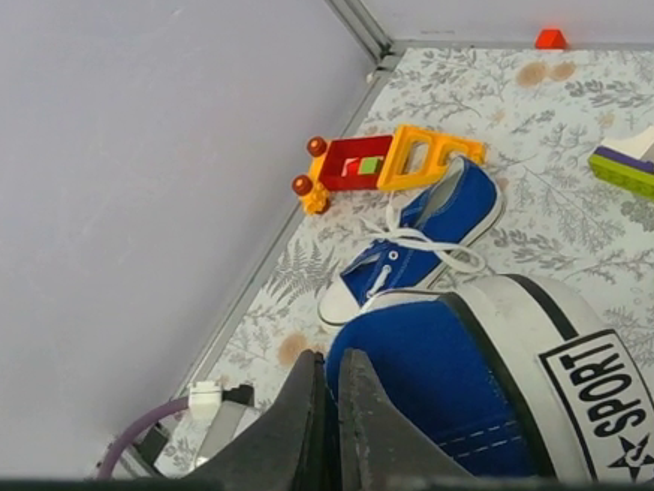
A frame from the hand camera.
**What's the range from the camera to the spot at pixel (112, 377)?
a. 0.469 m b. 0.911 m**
b

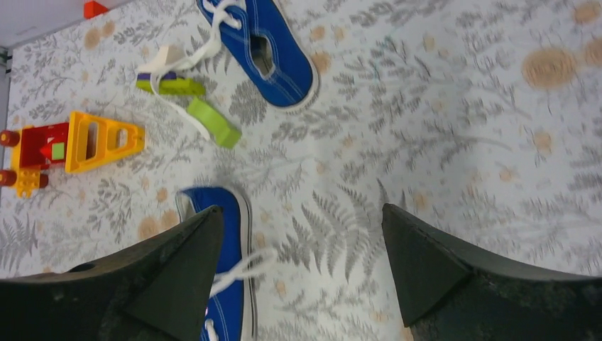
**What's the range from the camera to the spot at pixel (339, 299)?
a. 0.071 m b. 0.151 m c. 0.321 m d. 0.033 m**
c

